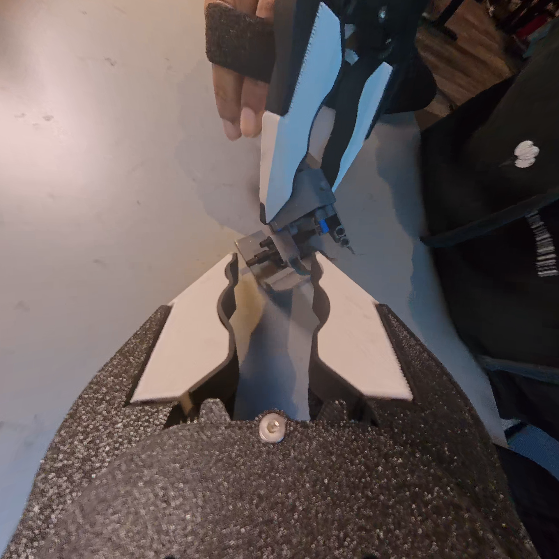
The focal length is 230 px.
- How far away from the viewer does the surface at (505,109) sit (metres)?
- about 0.200 metres
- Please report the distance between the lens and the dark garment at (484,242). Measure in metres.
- about 0.208 metres
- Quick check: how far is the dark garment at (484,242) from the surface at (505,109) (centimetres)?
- about 11.3 centimetres
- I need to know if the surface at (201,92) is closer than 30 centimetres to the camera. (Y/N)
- Y
